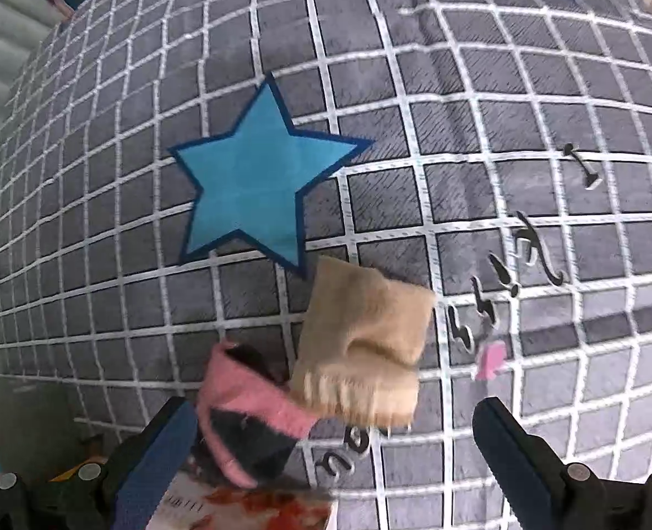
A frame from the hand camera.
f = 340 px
How far away from the viewer does the beige folded sock near column 364, row 345 sit (millimeters)? Number only.
135

From where the camera sits, does the pink-and-black sock near column 248, row 422 lie nearer than the spot at column 129, row 237?
Yes

Please identify which of the spot at column 238, row 340 and the spot at column 494, row 270 is nearest the camera.
spot at column 494, row 270

I need the actual distance from the beige folded sock near column 364, row 345 to the pink-and-black sock near column 248, row 422, not the on-screen one. Give it in millimeters. Number only.
74

Can you tell how far the spot at column 469, row 453 is from the camera (millimeters)? Number only.
163

what is distance of the spot at column 556, row 133 to the camera
Give it in millimeters. Number only.
157

Please report the distance between the lens and the spot at column 282, row 182. Give it in millimeters. Number only.
194

